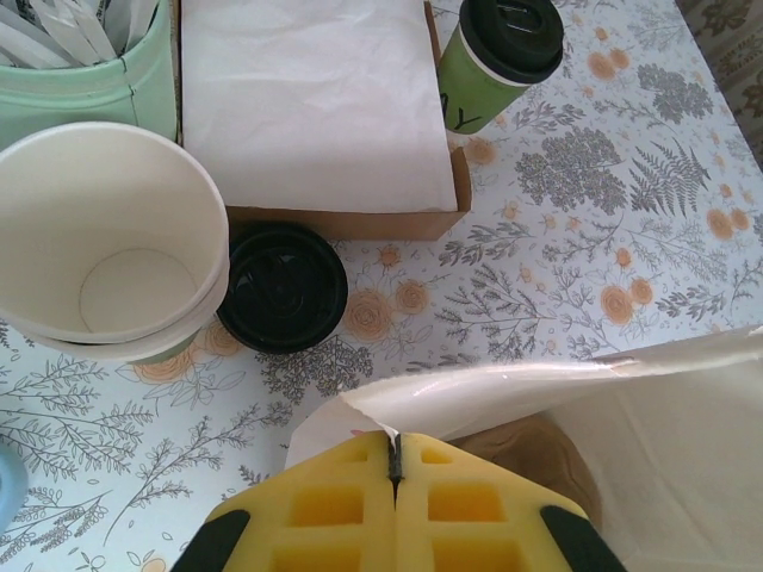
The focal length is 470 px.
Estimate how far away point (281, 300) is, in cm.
32.1
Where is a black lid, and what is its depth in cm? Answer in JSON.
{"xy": [284, 303], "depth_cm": 32.1}
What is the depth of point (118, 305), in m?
0.26
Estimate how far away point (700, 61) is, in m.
0.65
